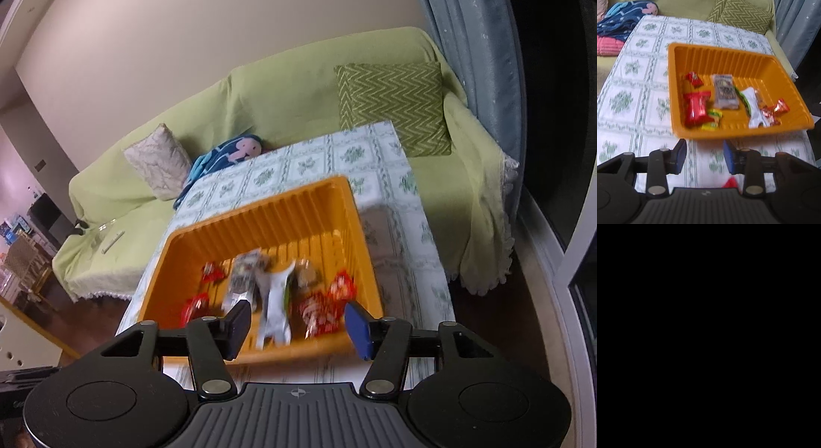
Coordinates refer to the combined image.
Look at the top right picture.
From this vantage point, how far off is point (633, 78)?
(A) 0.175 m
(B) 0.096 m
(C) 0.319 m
(C)

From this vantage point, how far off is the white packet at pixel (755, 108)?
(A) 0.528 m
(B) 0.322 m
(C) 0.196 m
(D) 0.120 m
(B)

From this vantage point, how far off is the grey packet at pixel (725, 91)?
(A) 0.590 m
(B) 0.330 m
(B)

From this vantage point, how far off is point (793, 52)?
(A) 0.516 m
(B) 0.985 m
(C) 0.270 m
(B)

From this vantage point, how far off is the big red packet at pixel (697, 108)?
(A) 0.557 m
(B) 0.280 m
(B)

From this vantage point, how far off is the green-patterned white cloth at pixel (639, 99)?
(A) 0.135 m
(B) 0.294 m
(B)

